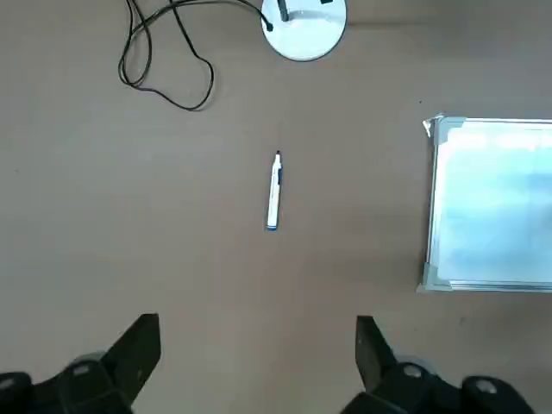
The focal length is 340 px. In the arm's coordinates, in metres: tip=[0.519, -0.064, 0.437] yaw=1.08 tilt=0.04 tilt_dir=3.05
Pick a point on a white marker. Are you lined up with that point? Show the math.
White marker: pixel (277, 167)
Where the gripper would land: (280, 218)
Error right in the picture ≈ -0.006 m
Error up in the picture ≈ 0.088 m
Picture right, in the arm's axes = (cos(yaw), sin(yaw)) = (cos(1.08), sin(1.08)) = (0.471, 0.882)
Picture up, in the arm's axes = (-sin(yaw), cos(yaw)) = (-0.882, 0.471)
Move = error right × picture right + error up × picture up = -0.006 × (0.471, 0.882) + 0.088 × (-0.882, 0.471) = (-0.080, 0.036) m
Goal = tip + move = (0.519, -0.064) + (-0.080, 0.036) = (0.439, -0.028) m
Distance to move = √((-0.080)² + 0.036²) = 0.088 m
Lined up (within 0.02 m)? 0.088 ≥ 0.02, so no
